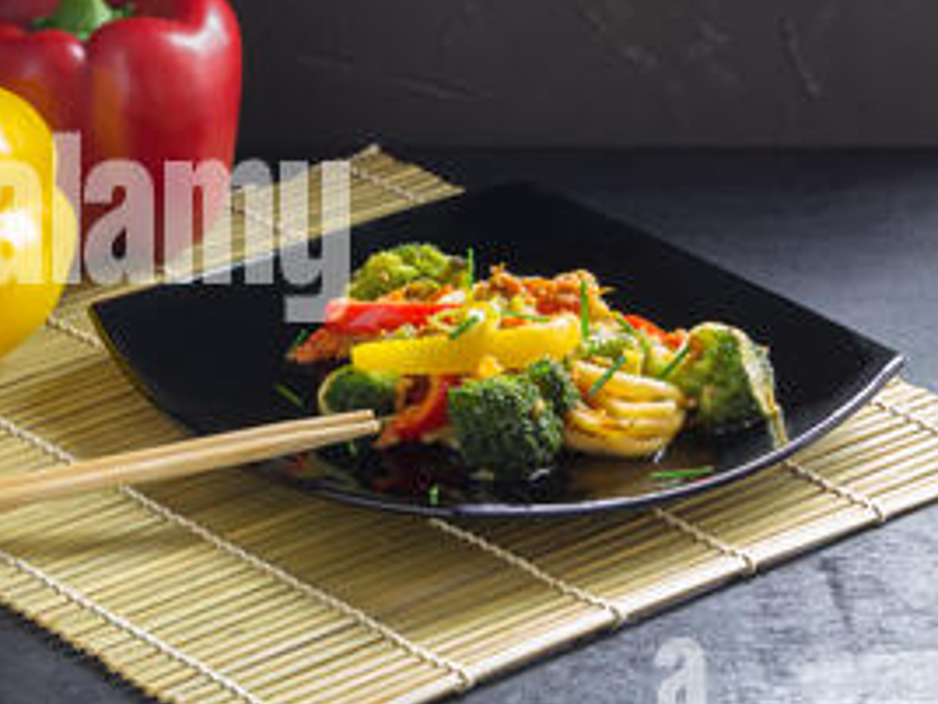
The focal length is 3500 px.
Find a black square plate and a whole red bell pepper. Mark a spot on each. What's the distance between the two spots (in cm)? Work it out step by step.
Black square plate: pixel (526, 236), depth ~ 101.7 cm
Whole red bell pepper: pixel (117, 68), depth ~ 104.0 cm
Difference in the image plane ~ 12.9 cm
Depth difference = 104.0 - 101.7 = 2.3 cm
Straight-line distance = sqrt(difference in the image plane**2 + depth difference**2) = sqrt(12.9**2 + 2.3**2) = 13.1 cm
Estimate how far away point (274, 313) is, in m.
0.981
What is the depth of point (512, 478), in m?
0.885
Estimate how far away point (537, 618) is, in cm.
85.4
